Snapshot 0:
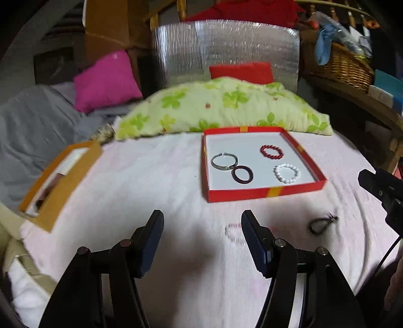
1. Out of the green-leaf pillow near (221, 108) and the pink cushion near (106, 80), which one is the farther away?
The pink cushion, it's more distant.
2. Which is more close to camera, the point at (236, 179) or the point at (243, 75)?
The point at (236, 179) is closest.
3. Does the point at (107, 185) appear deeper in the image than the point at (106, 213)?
yes
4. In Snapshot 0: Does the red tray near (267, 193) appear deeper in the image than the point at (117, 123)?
no
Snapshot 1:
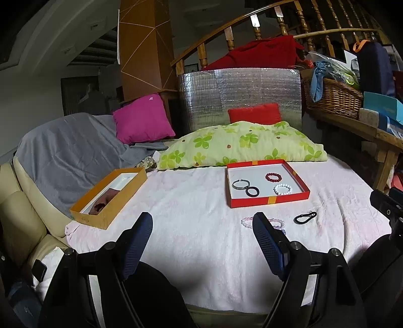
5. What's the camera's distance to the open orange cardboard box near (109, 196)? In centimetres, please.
About 48.9 cm.
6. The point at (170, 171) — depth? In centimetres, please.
About 75.3 cm.
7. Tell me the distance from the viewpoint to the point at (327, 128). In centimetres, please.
The depth is 95.9 cm.
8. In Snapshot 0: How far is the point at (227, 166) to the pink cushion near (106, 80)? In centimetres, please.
Around 76.6 cm, point to point.
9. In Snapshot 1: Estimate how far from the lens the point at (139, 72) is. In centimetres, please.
Depth: 96.2 cm.
